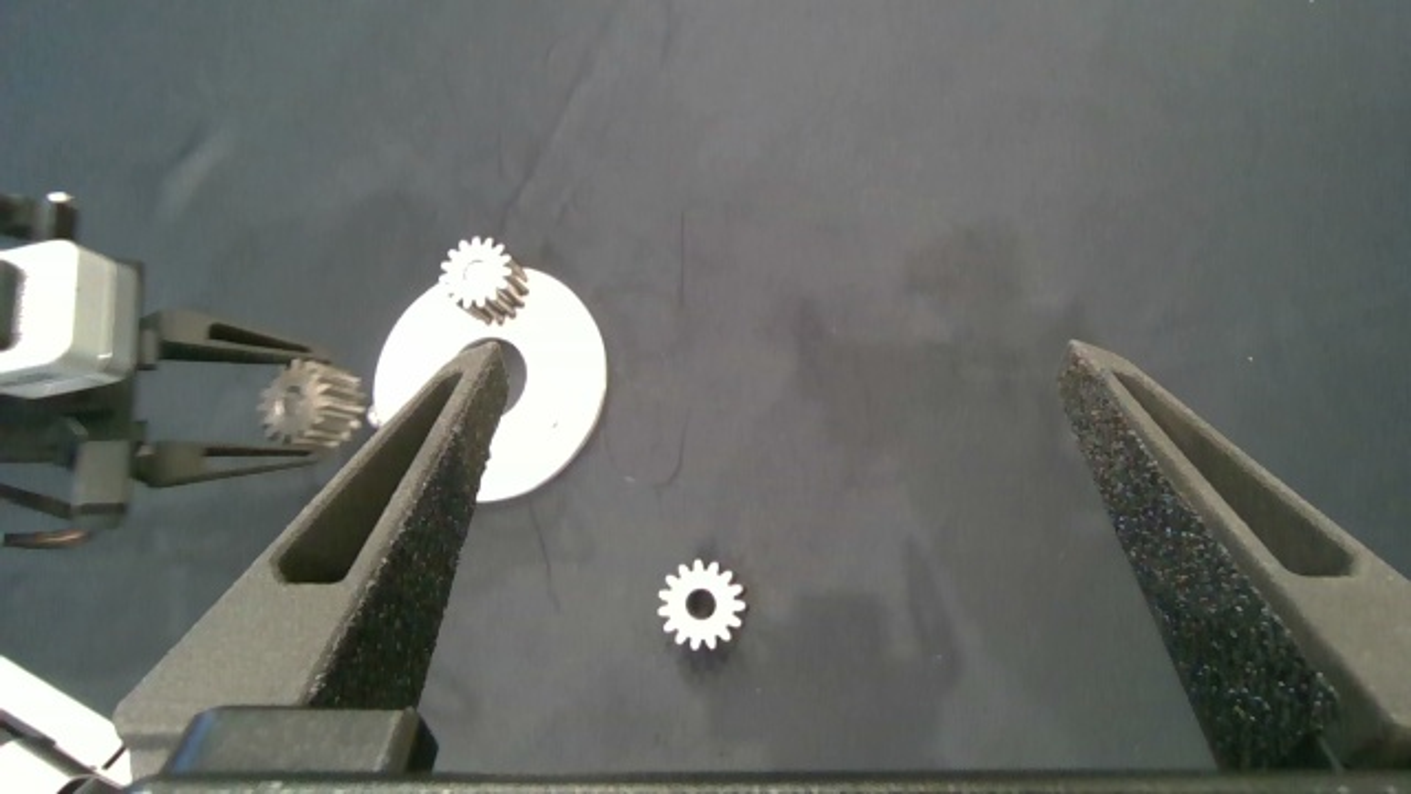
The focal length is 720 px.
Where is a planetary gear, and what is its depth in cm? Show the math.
Location: (311, 400)
Edges: (304, 445), (322, 365)
Size in pixels = √((322 − 304)² + (445 − 365)²) = 82 px
True size ≈ 4.3 cm
Depth = focal length × true size ÷ size in pixels = 720 × 4.3 ÷ 82 = 37.8 cm
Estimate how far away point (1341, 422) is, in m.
0.347
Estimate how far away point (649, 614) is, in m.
0.371
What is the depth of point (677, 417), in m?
0.395
